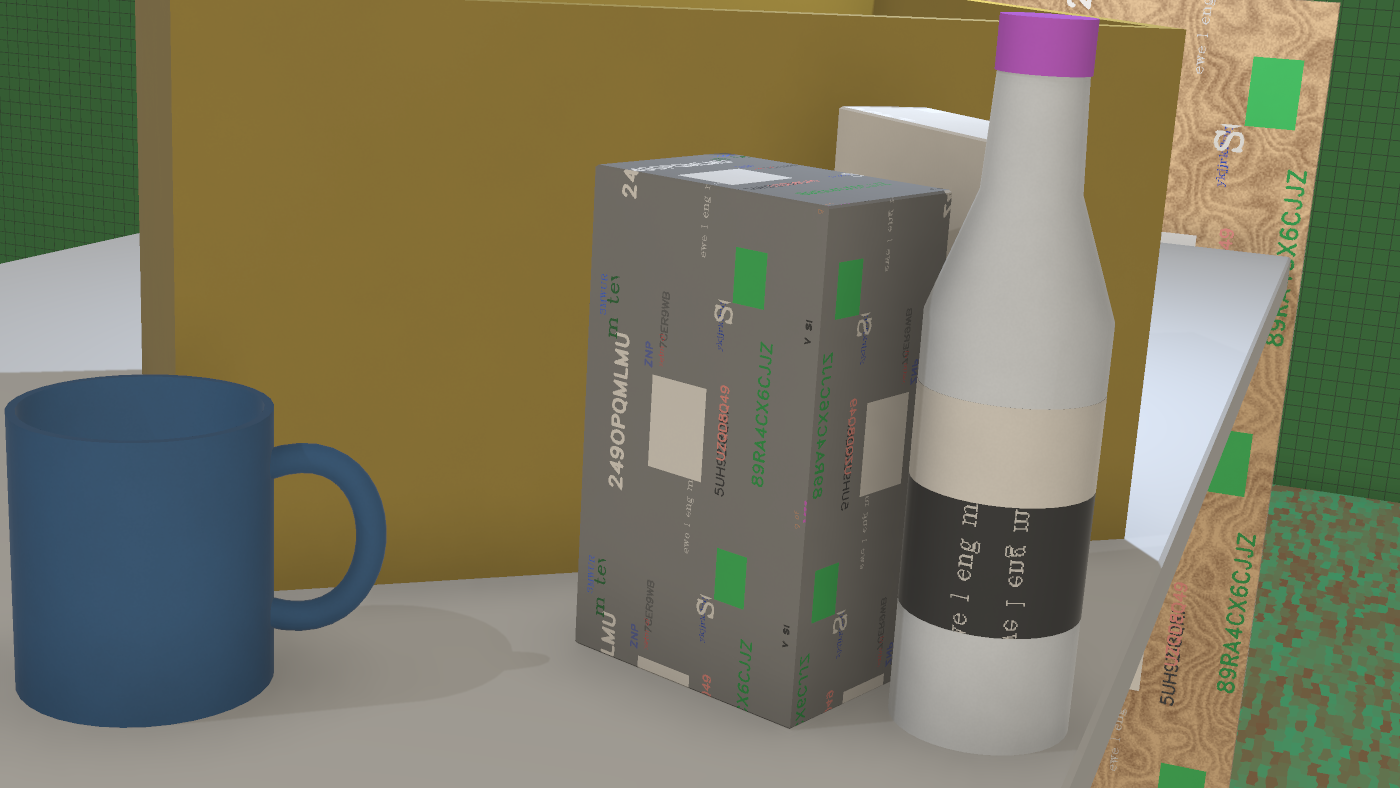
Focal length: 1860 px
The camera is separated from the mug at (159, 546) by 56.6 cm.
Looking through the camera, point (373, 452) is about 69.5 cm away.
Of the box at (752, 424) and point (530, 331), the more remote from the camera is point (530, 331).
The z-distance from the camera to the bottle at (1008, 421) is 56.7 cm.
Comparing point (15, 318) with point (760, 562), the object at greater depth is point (15, 318).
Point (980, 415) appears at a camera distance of 56.9 cm.
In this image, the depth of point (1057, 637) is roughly 59.1 cm.
